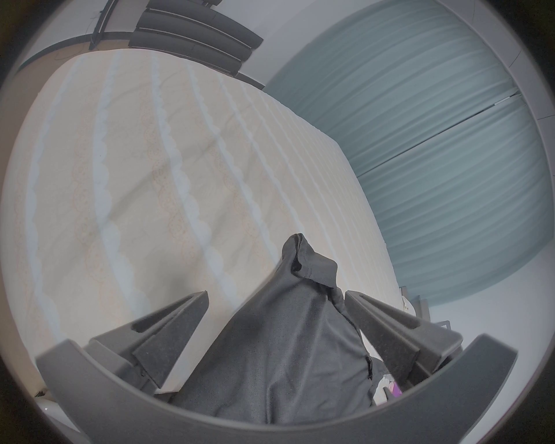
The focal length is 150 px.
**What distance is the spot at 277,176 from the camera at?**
about 26.1 cm

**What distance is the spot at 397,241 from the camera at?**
about 121.1 cm

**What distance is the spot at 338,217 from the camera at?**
about 39.7 cm

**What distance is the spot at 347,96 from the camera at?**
about 110.1 cm

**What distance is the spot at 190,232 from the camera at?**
about 12.7 cm

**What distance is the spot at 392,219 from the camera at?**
about 119.4 cm

